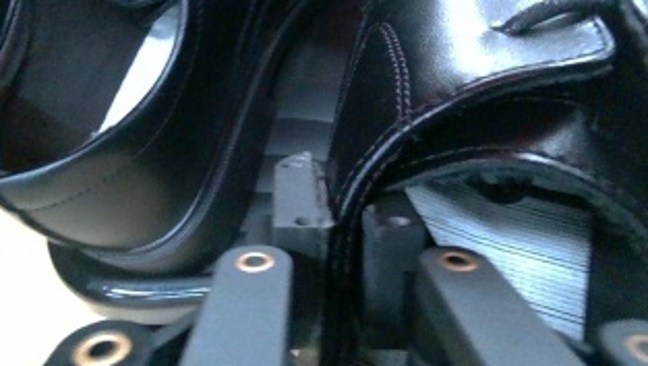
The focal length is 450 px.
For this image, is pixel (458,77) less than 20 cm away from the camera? yes
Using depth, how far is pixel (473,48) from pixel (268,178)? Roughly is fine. ~13 cm
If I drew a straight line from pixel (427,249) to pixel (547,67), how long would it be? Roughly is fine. ~4 cm
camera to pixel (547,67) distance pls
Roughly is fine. ~8 cm
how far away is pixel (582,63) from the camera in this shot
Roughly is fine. ~8 cm
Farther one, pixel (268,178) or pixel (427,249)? pixel (268,178)
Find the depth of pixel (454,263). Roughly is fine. ~7 cm
